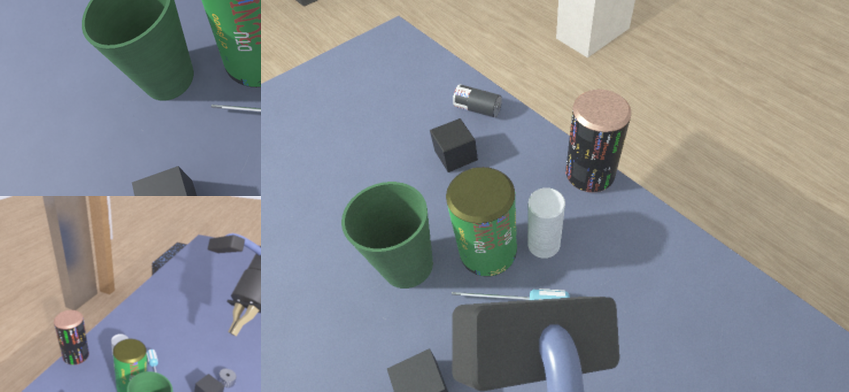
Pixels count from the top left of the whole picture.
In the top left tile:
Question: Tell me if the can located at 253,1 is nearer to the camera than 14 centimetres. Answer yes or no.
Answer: no

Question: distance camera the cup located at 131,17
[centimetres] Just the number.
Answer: 32.2

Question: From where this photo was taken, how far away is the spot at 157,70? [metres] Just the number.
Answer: 0.289

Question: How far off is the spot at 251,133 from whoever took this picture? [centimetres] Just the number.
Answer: 28.9

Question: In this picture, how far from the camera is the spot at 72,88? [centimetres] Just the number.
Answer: 40.8

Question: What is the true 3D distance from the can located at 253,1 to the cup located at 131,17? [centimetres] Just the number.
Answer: 13.1

